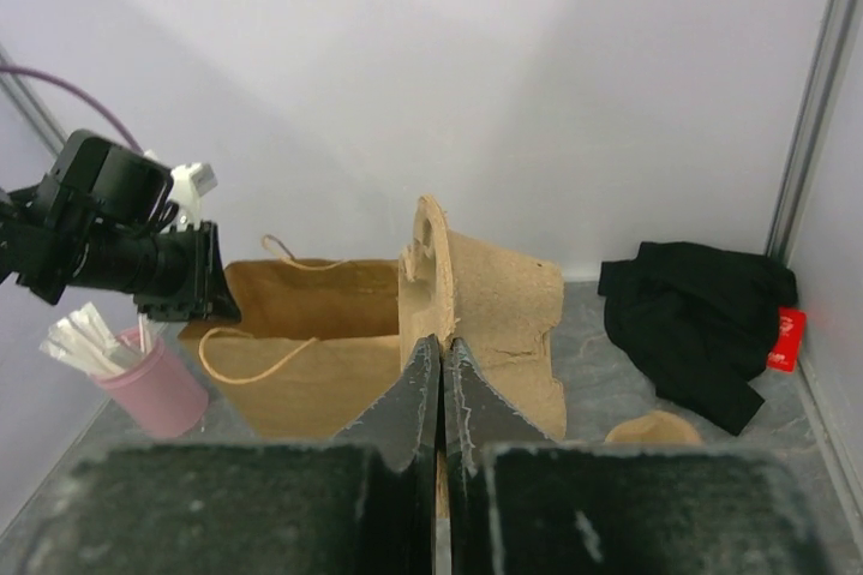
Estimate the black cloth at 696,297's real width, not how big it looks in the image. Round it.
Answer:
Roughly 26 cm.
Which object lies further away from the lens, the black cloth at 696,297 or the brown paper bag at 333,305?
Answer:
The black cloth.
